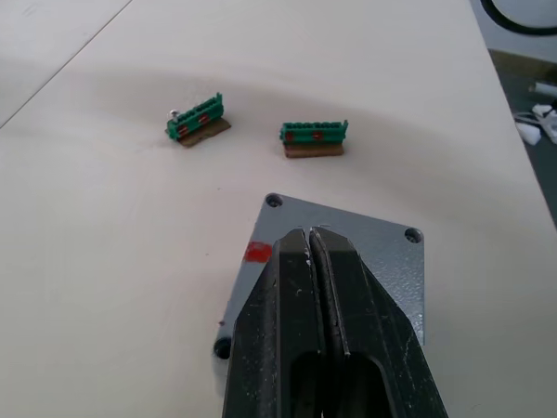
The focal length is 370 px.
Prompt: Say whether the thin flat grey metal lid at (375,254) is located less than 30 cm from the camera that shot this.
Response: yes

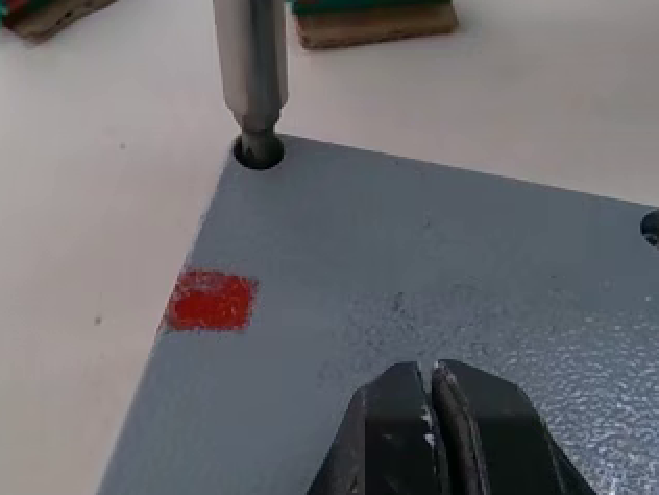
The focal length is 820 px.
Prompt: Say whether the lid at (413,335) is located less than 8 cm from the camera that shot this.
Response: no

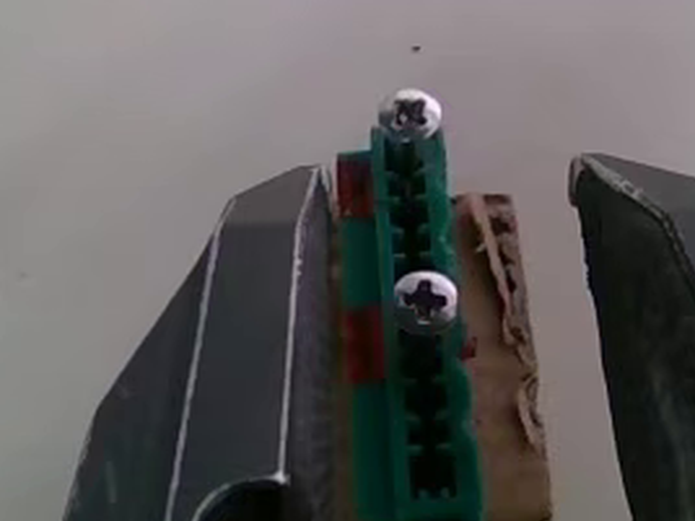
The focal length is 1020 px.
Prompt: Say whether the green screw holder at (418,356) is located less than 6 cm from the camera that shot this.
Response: no

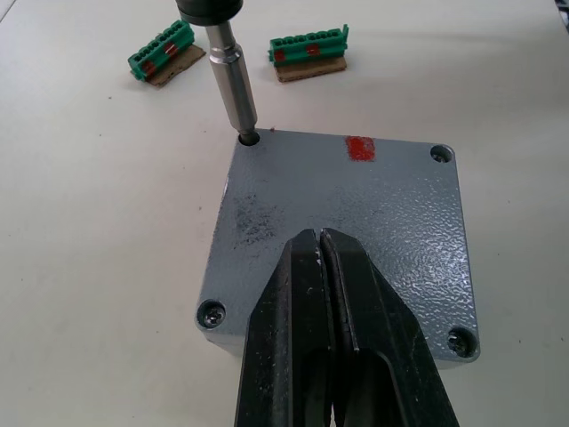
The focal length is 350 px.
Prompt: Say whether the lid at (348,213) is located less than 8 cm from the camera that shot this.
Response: no

